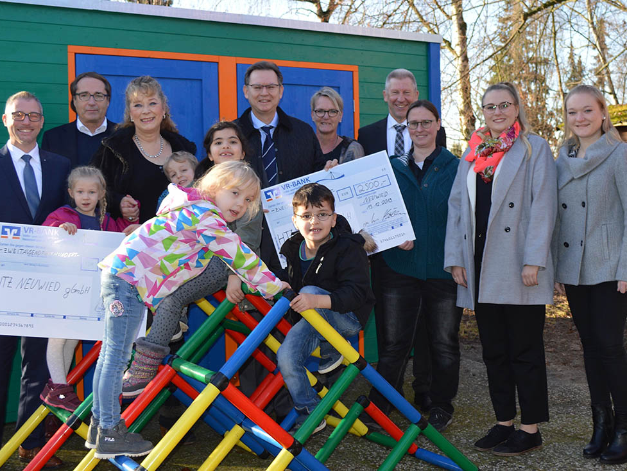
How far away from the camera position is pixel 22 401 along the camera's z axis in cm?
371

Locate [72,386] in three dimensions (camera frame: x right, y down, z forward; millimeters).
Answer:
(-1357, 848, 3559)

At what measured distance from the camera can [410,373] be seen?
5.60m

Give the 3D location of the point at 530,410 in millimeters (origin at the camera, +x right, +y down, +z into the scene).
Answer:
(1236, 998, 3633)

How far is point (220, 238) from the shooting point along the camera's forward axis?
9.13 feet

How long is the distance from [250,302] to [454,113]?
11.4 meters

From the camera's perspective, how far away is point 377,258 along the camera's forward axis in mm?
4266

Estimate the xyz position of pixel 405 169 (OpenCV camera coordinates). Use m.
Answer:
(0.59, -0.42, 4.05)

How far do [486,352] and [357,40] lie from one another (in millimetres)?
3232

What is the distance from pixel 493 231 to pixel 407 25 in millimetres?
11513

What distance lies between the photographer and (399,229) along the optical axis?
3.94 m

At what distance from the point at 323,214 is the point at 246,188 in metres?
0.47

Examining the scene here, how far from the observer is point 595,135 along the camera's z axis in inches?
141

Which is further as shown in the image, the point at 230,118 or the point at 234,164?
the point at 230,118

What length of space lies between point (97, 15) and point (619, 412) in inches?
173

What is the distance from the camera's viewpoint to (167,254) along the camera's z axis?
2.83 meters

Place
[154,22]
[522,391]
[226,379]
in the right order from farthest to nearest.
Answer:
[154,22]
[522,391]
[226,379]

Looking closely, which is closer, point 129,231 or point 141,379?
point 141,379

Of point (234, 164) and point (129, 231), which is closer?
point (234, 164)

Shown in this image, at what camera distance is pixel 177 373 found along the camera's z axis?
10.5 feet

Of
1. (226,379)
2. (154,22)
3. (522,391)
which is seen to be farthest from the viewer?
(154,22)

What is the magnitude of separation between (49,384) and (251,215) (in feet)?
4.84

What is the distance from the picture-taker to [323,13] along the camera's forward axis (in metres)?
15.7
